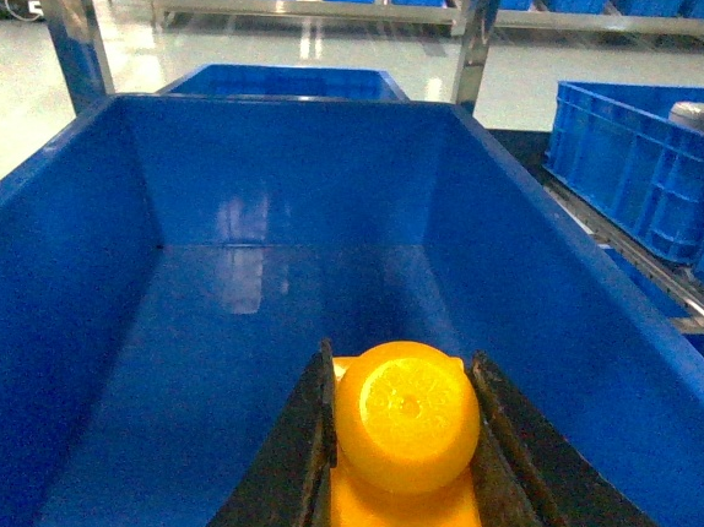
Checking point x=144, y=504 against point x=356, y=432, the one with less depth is point x=356, y=432.
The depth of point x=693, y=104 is 81.9 cm.
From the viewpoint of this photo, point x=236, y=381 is 41.4 cm away.
